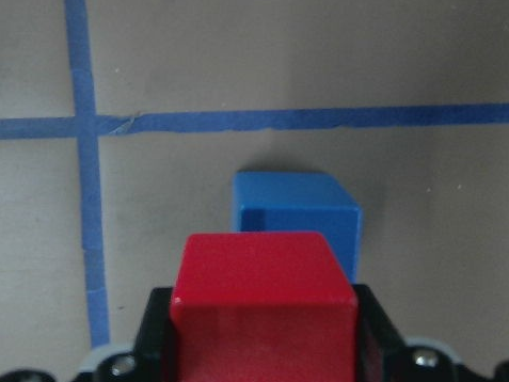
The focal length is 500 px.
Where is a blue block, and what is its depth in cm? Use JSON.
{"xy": [298, 207], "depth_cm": 19.5}
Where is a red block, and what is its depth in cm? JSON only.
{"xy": [263, 304], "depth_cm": 13.7}
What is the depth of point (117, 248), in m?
0.247
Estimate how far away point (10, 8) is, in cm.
22.4
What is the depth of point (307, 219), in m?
0.195
